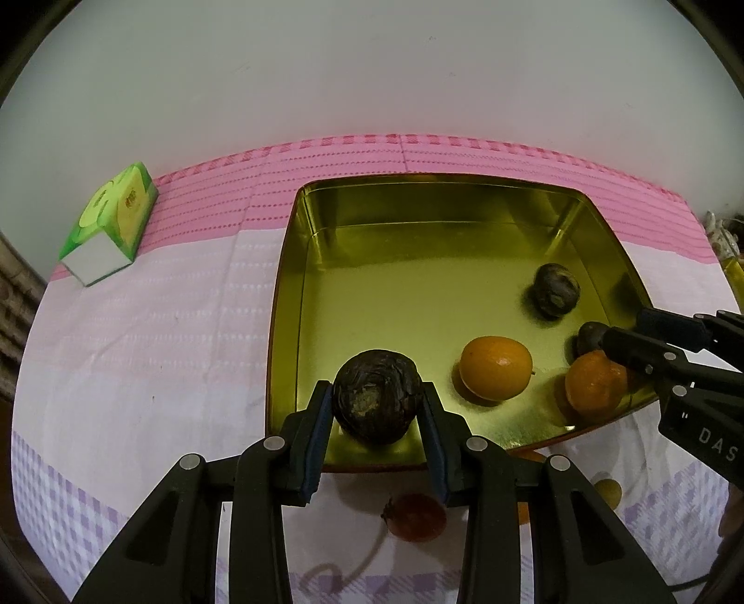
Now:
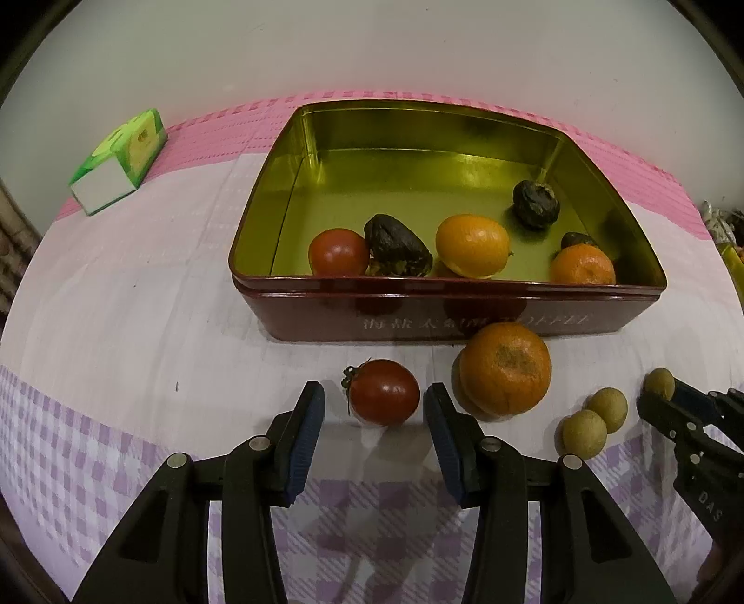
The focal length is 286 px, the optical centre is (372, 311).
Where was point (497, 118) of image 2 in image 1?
[515, 184]
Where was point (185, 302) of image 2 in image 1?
[213, 423]
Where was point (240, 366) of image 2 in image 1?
hidden
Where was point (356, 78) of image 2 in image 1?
[355, 120]
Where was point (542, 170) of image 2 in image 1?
[559, 231]
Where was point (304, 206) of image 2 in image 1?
[318, 312]
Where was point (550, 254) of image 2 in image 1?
[568, 338]
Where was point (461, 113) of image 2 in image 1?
[475, 182]
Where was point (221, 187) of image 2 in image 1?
[224, 277]
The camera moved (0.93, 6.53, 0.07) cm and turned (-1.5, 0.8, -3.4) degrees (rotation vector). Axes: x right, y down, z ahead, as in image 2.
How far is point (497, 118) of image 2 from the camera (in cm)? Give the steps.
Match in image 1: (515, 184)
Lens distortion: too large to triangulate
Depth ≈ 18.1 cm
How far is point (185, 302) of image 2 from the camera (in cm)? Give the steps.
Match in image 1: (213, 423)
Lens distortion: too large to triangulate
Depth ≈ 14.7 cm
